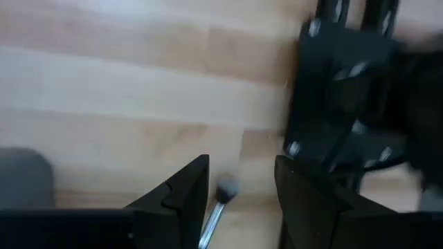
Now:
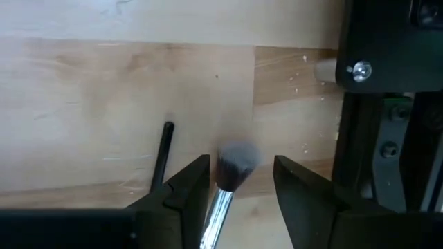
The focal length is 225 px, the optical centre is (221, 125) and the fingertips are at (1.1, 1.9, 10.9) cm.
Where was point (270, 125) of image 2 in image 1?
[249, 170]
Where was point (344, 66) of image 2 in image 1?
[285, 145]
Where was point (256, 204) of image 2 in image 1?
[236, 218]
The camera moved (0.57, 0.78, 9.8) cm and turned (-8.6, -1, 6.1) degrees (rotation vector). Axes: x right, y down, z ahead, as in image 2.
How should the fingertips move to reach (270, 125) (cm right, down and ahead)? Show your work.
Same point in image 1: (249, 170)
Lens distortion: small, but the point shifts too little to triangulate reliably
Depth by eye ≈ 12.6 cm
Right of the camera = (x - centre x) * depth / focal length = (270 - 221) * 12.6 / 225 = 2.7 cm
Down from the camera = (y - centre y) * depth / focal length = (125 - 125) * 12.6 / 225 = 0.0 cm
Offset = (right, down, depth) - fingertips = (2.7, 0.0, 12.6) - (1.1, 1.9, 10.9) = (1.6, -1.9, 1.7) cm
Is that point where the fingertips would close? no
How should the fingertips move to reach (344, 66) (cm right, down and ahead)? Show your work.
Same point in image 1: (285, 145)
Lens distortion: small
Without the rotation = (285, 145) rotated by (8.6, 1, -6.1) degrees = (289, 104)
Disparity in x = 289 - 344 = -55 px
Pixels from centre = 289 - 221 = 68 px
Depth = (focal length * move right - pixels from centre * move ahead) / disparity = (225 * 0.57 - 68 * 9.8) / (-55) = (128.25 - 666.4) / (-55) = -538.15 / (-55) = 9.8 cm
Right of the camera = (x - centre x) * depth / focal length = (344 - 221) * 9.8 / 225 = 5.4 cm
Down from the camera = (y - centre y) * depth / focal length = (66 - 125) * 9.8 / 225 = -2.6 cm
Offset = (right, down, depth) - fingertips = (5.4, -2.6, 9.8) - (1.1, 1.9, 10.9) = (4.3, -4.5, -1.1) cm
Is that point where the fingertips would close? no
